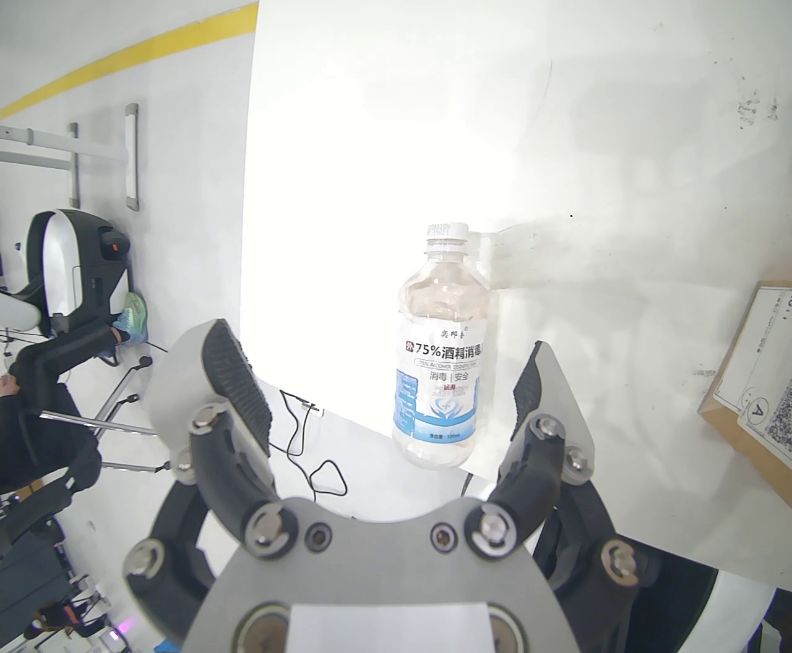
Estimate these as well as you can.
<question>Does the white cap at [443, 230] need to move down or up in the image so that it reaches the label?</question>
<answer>down</answer>
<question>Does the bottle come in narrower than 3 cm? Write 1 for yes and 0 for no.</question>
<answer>0</answer>
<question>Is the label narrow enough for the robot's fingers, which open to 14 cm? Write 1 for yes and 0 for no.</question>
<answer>1</answer>
